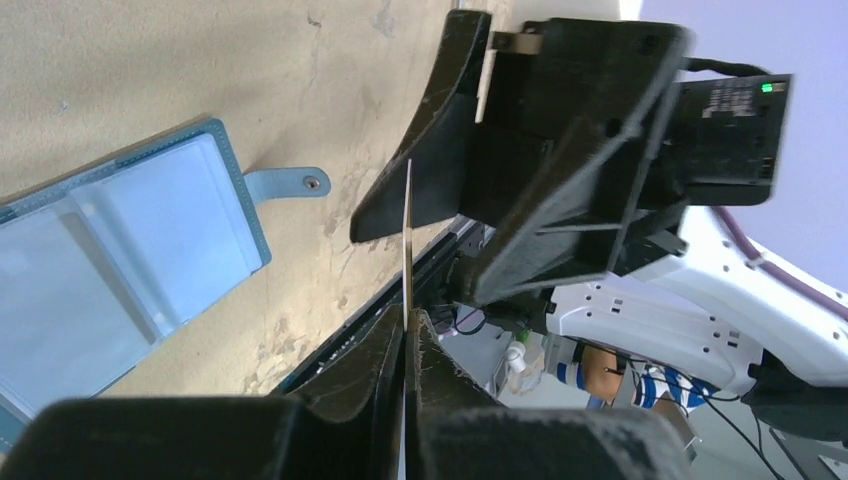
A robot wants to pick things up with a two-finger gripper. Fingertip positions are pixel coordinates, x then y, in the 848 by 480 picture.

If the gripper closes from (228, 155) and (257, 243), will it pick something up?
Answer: No

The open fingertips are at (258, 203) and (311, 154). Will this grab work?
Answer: Yes

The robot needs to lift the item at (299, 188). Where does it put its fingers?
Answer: [[279, 152], [294, 200]]

